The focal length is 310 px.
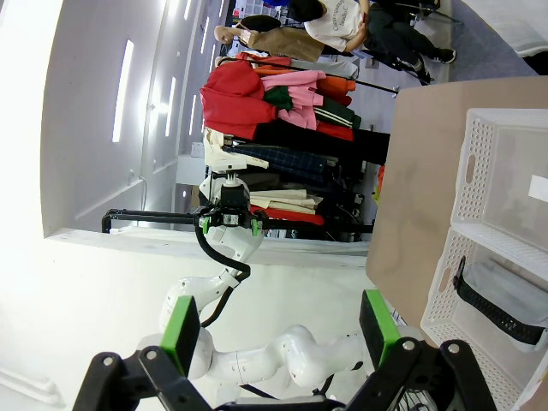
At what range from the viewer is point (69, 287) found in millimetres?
1701

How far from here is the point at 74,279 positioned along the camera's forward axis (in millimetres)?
1700

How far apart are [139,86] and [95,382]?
11.650 ft

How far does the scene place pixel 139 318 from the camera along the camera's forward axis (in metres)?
1.797

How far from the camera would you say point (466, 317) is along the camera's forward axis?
1.624 ft

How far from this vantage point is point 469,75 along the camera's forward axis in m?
1.370

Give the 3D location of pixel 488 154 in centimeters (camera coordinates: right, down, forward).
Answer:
(38.0, -10.3, 46.4)

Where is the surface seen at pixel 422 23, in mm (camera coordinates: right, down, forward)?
(1026, -1332, 1751)

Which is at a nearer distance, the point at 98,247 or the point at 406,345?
the point at 406,345

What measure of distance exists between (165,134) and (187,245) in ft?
8.916

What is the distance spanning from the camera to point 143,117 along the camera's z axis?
10.649 ft

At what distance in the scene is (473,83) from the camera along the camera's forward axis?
0.511 metres

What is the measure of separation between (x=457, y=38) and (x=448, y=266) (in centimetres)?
163.3

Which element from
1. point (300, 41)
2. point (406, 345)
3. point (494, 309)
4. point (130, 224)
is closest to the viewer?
point (406, 345)

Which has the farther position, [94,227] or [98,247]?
[94,227]

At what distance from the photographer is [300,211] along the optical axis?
1969 mm

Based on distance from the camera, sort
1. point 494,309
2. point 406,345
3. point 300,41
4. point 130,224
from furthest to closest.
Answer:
point 300,41 > point 130,224 > point 494,309 > point 406,345

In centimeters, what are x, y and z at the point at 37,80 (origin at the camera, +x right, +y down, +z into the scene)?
(-150.9, -82.4, 140.0)

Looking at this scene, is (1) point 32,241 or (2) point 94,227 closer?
(1) point 32,241

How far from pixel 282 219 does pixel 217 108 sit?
0.831 metres

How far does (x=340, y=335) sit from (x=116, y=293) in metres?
1.539

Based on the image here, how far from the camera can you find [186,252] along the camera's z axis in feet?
6.151

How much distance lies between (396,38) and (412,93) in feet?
3.453
